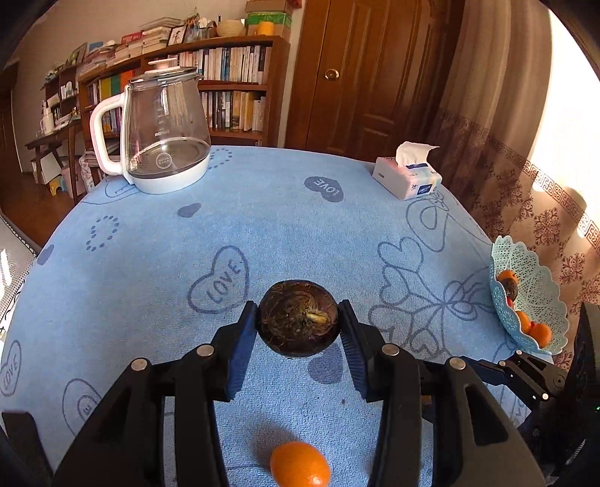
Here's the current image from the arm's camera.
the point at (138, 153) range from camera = 0.26 metres
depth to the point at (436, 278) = 0.26 metres
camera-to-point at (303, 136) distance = 1.25 metres
